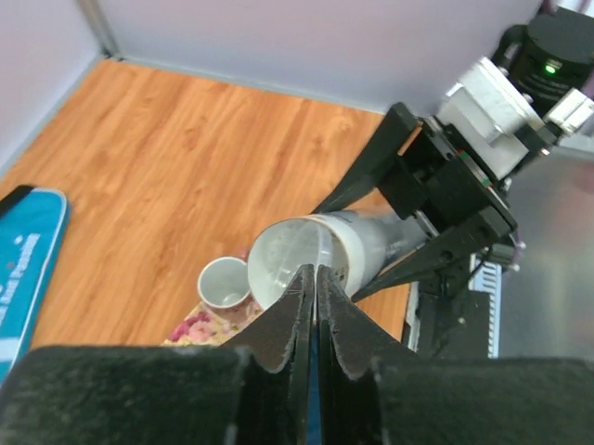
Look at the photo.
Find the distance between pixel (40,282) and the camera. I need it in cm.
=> About 59.0 centimeters from the camera.
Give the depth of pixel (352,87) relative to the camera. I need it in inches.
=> About 32.5 inches from the camera.
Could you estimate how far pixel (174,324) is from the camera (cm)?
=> 56.9 centimeters.
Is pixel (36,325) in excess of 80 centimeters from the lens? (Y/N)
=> N
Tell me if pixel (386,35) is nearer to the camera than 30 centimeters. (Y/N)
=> N
